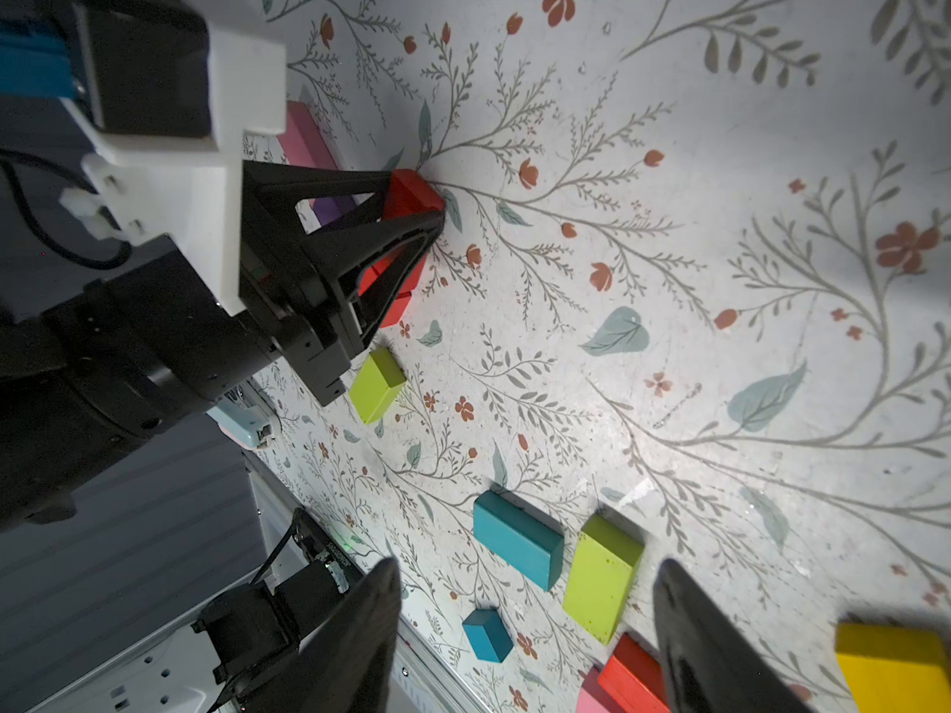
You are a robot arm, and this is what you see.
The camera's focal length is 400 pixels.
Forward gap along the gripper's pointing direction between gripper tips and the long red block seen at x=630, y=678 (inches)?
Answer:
2.1
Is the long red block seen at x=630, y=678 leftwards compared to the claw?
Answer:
no
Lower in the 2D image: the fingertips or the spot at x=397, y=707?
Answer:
the spot at x=397, y=707
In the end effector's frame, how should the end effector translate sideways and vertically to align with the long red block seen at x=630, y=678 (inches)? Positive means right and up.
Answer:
[2.0, -5.8]
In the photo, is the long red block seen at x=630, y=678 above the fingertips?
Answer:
no
